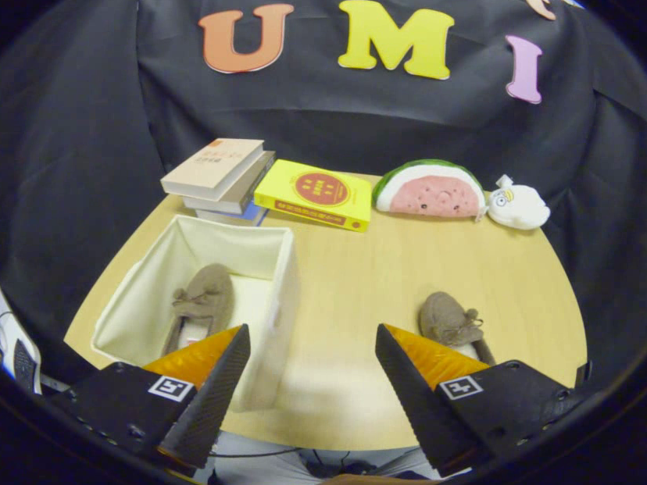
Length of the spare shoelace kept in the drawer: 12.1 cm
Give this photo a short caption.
Tidying shoes into a white bin
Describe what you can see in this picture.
A wooden table in front of a black cloth with colourful letters holds books, plush toys, a white bin with a shoe in it and another shoe on the tabletop, with two gripper jaws in the foreground.
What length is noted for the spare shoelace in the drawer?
The spare shoelace is noted as 12.1 cm long.
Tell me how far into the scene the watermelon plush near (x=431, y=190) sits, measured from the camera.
563 mm
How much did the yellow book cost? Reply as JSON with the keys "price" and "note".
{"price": null, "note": "The price can't be told from the photo."}
